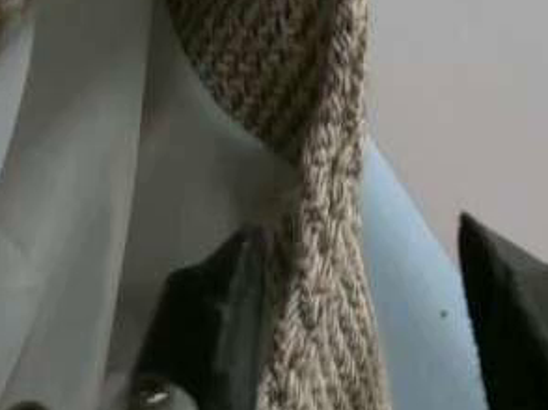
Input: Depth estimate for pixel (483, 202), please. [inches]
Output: 24.1
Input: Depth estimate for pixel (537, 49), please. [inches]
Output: 23.5
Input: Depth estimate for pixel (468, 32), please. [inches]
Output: 24.0
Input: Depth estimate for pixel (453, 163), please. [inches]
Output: 24.4
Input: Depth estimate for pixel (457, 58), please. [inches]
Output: 24.1
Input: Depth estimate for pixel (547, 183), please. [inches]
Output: 23.7
